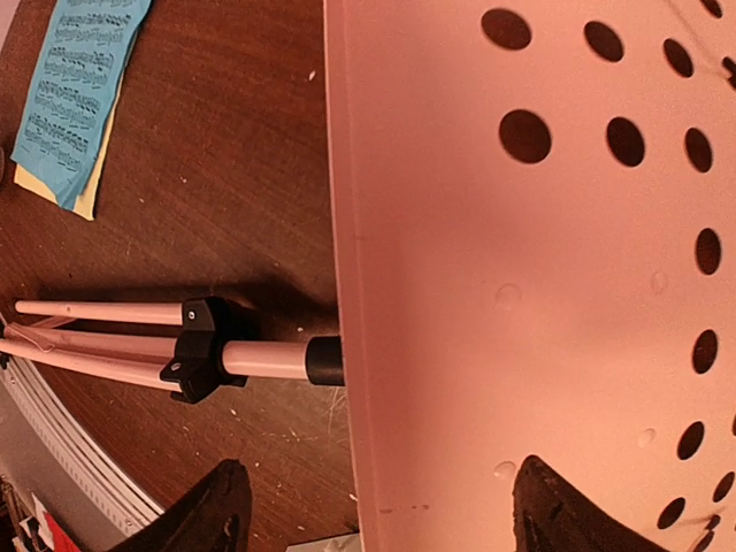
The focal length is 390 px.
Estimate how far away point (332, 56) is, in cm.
11.6
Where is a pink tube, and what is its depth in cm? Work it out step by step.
Position in the image: (261, 359)
Endpoints: (265, 376), (266, 341)
Apparent size = sqrt((266 - 265)**2 + (376 - 341)**2) = 35 px
Actual size ~ 1.8 cm
Distance = focal length * actual size / apparent size = 390 * 1.8 / 35 = 20.1 cm
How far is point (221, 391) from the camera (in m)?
0.257
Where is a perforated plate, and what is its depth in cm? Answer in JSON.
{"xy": [535, 166], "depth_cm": 12.1}
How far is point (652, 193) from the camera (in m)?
0.121
